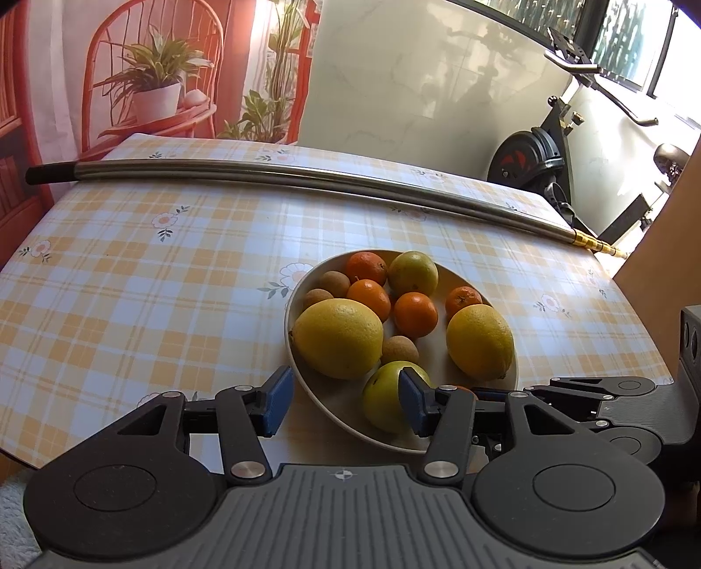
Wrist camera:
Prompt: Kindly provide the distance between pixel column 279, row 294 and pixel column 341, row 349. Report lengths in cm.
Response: About 10.6 centimeters

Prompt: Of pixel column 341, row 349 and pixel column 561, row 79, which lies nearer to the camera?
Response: Pixel column 341, row 349

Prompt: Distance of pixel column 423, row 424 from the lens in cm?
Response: About 9.6 centimeters

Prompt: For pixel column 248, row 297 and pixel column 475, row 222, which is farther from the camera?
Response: Pixel column 475, row 222

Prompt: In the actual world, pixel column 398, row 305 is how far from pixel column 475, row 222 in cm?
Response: About 27.3 centimeters

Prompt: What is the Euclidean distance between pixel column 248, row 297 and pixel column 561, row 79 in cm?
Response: About 191.5 centimeters

